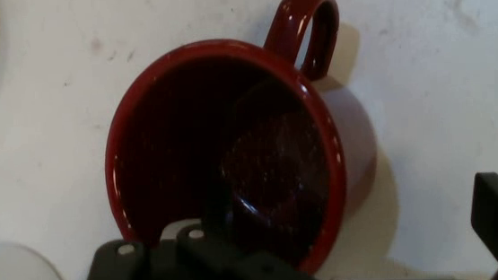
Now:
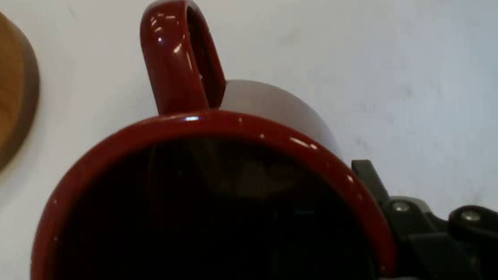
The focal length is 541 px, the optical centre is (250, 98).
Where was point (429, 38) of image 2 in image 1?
out of view
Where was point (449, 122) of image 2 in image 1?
out of view
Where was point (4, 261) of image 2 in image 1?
[1, 167]
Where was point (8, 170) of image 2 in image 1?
out of view
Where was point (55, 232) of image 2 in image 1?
moved
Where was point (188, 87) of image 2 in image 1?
moved
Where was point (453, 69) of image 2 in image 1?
out of view
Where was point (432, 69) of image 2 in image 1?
out of view
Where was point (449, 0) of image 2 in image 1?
out of view
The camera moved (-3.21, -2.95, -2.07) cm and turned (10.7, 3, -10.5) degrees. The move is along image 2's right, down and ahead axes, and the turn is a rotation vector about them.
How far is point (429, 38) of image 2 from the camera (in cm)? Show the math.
Same point in image 1: out of view, so can't triangulate
Estimated depth ≈ 29.7 cm
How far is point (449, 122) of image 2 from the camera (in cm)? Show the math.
Same point in image 1: out of view, so can't triangulate
Estimated depth ≈ 28.5 cm
